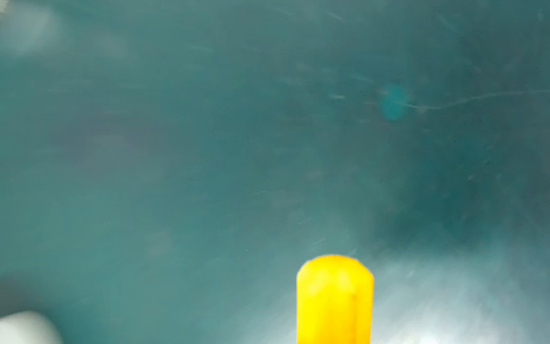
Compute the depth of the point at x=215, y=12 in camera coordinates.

Approx. 20 cm.

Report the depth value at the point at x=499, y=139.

Approx. 15 cm.

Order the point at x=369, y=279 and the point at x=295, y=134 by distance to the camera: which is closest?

The point at x=369, y=279.

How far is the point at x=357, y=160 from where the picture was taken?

Approx. 17 cm.

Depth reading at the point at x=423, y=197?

Approx. 16 cm.

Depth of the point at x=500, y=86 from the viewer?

Approx. 15 cm.

